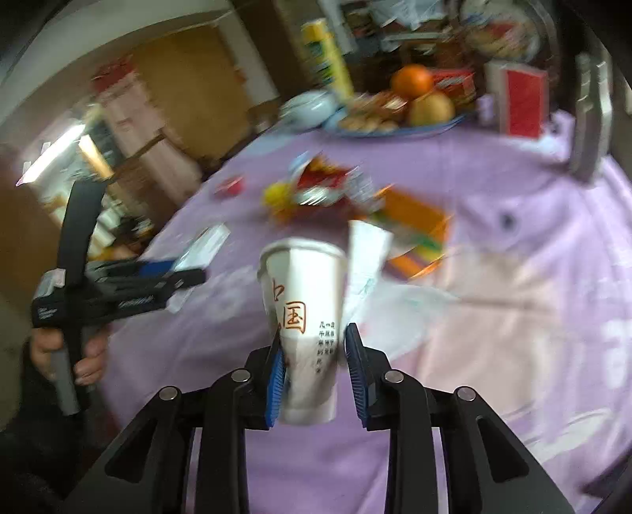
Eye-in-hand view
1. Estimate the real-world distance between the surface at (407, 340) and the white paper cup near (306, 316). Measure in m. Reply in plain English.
Measured point to point, the surface at (407, 340) and the white paper cup near (306, 316) are 0.098 m apart.
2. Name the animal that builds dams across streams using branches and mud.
Beavers build dams from branches and mud.
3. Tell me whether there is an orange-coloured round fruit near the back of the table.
Yes, there is.
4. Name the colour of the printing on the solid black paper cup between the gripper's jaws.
The paper cup between the jaws is white rather than black, and its printing is red and dark.
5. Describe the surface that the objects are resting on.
They are on a table covered with a light purple cloth.
